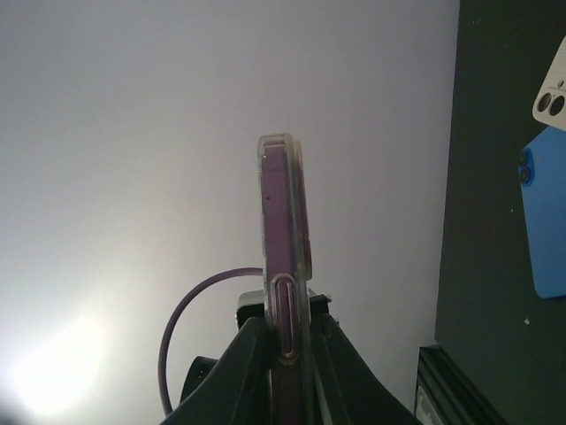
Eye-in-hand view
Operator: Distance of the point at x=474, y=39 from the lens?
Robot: 0.496 metres.
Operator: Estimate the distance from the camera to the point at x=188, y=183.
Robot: 0.664 metres.
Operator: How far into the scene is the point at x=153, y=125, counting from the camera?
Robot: 0.661 metres.
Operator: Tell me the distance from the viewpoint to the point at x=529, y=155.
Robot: 0.324 metres.
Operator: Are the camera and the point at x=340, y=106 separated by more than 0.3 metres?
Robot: Yes.
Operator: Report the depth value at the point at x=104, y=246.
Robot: 0.685 metres.
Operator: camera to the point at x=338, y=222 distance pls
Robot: 0.658 metres.
